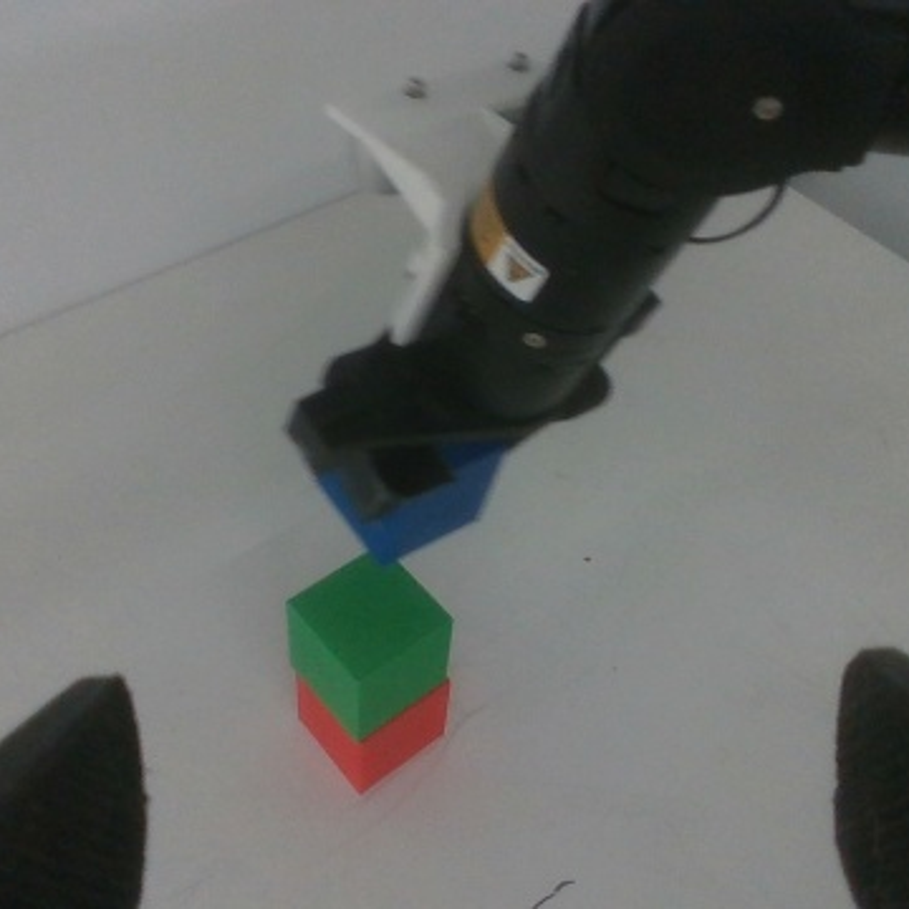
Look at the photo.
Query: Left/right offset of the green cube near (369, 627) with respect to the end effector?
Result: left by 4 centimeters
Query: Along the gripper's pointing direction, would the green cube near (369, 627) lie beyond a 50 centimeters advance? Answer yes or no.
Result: no
